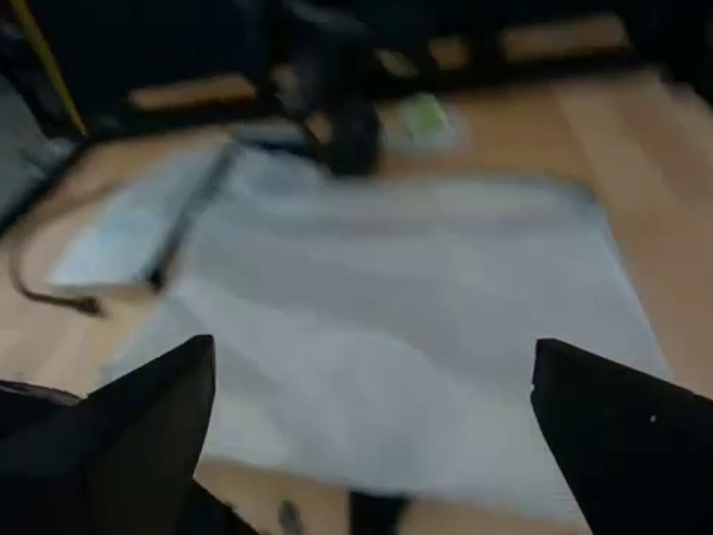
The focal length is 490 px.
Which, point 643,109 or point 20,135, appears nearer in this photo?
point 643,109

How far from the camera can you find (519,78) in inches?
23.13

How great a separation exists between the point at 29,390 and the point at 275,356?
0.491 feet

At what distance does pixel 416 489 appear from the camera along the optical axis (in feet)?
0.786

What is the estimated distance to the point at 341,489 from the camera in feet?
0.813

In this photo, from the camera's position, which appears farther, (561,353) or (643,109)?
(643,109)

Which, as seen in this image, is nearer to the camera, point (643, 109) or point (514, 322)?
point (514, 322)

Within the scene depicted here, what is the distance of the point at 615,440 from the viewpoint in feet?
0.260

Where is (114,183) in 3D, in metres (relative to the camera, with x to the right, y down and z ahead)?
(-0.298, -0.104, 0.573)

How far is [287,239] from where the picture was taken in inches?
15.76

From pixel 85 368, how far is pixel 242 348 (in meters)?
0.132

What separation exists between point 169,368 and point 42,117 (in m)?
3.429

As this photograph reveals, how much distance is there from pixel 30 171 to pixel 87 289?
3.282 metres

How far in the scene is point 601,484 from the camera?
83 millimetres

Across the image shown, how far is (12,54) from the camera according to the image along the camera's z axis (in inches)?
100.51

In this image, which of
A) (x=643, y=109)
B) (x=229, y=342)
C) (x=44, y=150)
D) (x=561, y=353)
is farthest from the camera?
(x=44, y=150)

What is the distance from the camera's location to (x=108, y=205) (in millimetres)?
497

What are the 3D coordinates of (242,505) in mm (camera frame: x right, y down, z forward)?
(-60, 125, 247)

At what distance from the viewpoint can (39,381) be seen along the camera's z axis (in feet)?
1.115

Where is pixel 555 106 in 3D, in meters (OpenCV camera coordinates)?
(0.212, -0.172, 0.536)

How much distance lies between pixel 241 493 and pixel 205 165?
1.199ft

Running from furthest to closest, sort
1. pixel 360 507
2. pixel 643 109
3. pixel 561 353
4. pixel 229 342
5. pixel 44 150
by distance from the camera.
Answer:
pixel 44 150 > pixel 643 109 > pixel 229 342 > pixel 360 507 > pixel 561 353

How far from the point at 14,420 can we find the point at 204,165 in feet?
1.084
